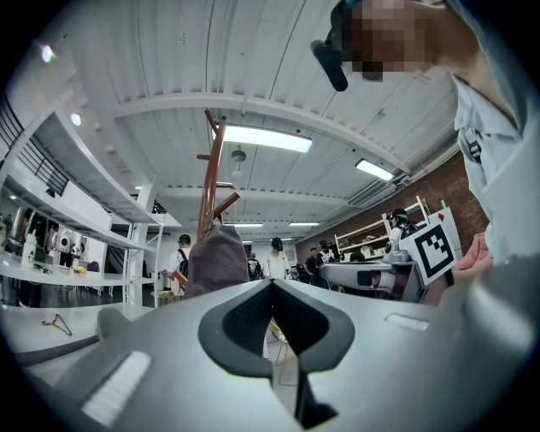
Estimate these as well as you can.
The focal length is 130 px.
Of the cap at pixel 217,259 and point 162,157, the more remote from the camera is point 162,157.
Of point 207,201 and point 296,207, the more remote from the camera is point 296,207.
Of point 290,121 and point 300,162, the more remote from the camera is point 300,162.
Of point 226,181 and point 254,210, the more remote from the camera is point 254,210.
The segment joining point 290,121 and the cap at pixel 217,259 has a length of 1.94 m.
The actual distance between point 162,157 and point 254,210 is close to 2.77 m.
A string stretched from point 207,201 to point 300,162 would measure 2.37 m.
